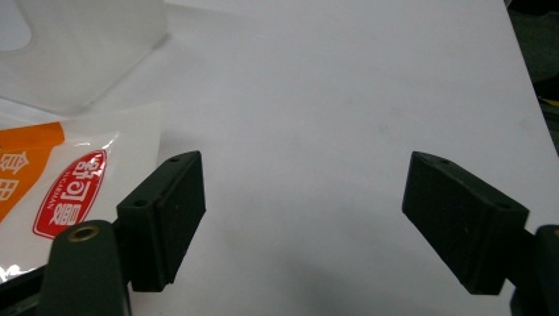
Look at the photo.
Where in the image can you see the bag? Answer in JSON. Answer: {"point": [59, 178]}
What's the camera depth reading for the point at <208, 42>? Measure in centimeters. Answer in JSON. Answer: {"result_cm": 25.3}
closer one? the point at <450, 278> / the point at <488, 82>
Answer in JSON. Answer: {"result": "point at <450, 278>"}
